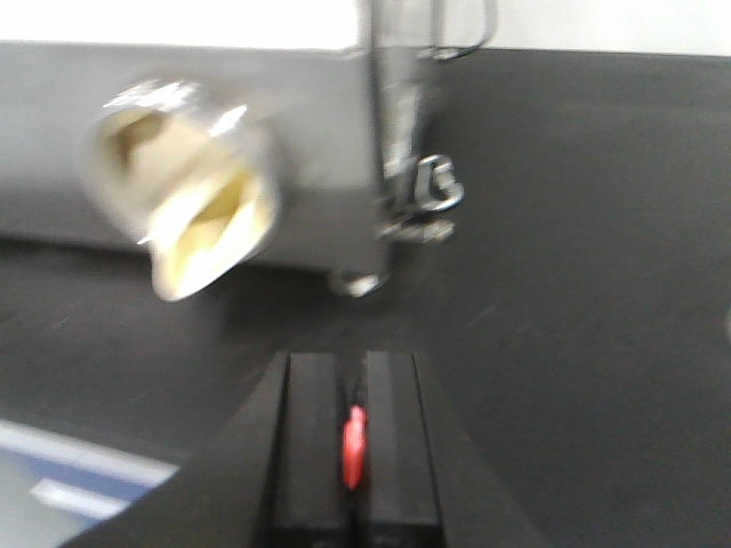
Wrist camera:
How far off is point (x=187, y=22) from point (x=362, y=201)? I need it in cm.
17.3 cm.
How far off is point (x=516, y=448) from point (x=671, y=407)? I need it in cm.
11.7 cm.
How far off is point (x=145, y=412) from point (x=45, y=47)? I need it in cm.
26.8 cm.
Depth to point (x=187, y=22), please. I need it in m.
0.353 m.
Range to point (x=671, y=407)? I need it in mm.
405 mm.
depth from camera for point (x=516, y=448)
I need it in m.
0.392 m.
